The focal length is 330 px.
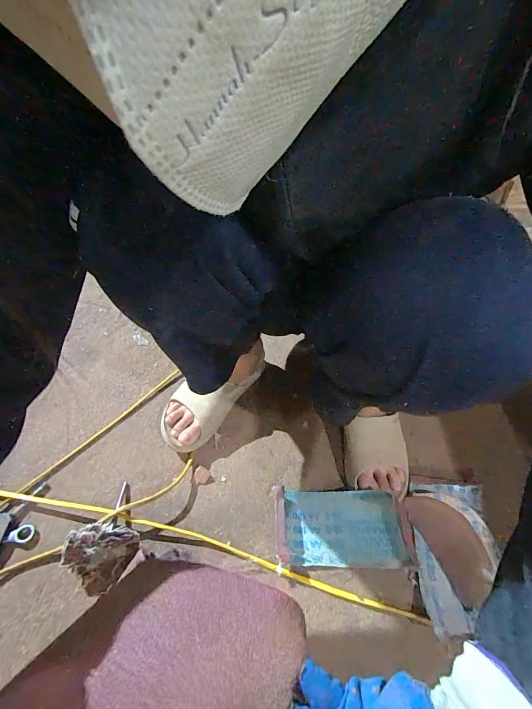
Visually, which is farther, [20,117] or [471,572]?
[471,572]

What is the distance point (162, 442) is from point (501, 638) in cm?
46.7

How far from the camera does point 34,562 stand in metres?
0.427

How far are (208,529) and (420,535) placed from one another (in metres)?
0.295

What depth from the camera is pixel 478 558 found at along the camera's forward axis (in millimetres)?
430

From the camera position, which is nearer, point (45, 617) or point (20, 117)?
point (20, 117)

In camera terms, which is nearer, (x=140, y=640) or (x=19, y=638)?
(x=140, y=640)

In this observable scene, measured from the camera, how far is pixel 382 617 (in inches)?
15.76

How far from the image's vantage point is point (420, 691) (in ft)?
0.584

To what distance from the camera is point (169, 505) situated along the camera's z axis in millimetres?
476

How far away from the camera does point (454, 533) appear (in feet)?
1.484

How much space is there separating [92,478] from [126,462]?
5.2 cm

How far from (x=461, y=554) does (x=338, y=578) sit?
0.550 ft

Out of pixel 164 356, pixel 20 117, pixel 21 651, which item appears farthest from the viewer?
pixel 164 356

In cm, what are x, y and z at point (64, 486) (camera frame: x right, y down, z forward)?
(-30.2, 19.9, 49.4)

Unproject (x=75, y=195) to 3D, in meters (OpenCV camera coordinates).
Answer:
(-0.137, -0.114, 0.237)

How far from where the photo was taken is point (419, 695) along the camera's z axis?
17.6 cm

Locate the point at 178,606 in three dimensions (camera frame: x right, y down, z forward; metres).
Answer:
(-0.063, 0.180, 0.235)

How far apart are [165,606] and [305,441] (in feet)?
1.106

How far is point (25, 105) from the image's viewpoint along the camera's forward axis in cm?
20.4

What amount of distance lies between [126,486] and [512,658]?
1.523 feet

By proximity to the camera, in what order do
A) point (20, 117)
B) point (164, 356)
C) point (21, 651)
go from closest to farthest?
point (20, 117)
point (21, 651)
point (164, 356)

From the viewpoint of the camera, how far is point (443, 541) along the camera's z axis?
0.449 meters
